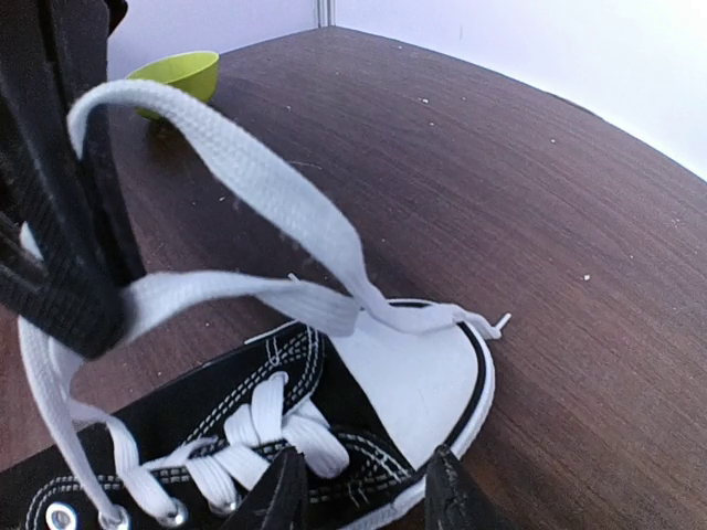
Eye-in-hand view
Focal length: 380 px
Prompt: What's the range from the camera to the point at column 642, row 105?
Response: 34.1 cm from the camera.

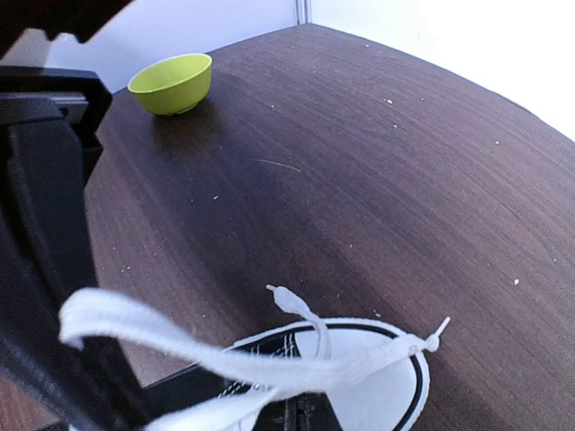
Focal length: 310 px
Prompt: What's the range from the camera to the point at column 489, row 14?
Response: 31.5 cm from the camera.

